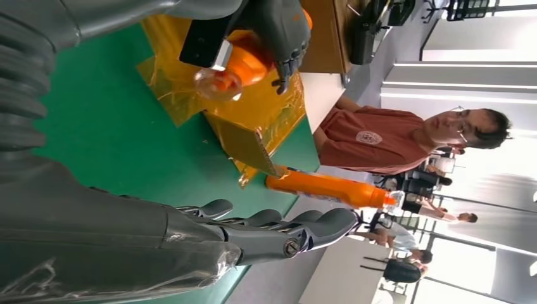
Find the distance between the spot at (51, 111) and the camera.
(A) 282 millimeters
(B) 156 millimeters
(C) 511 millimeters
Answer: A
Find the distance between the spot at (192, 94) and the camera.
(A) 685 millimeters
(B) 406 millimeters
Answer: B
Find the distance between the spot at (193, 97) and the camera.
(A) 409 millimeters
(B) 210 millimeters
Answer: A
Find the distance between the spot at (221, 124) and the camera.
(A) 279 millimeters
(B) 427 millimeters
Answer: B
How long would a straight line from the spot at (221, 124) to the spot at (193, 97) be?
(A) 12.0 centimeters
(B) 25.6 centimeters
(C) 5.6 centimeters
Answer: C
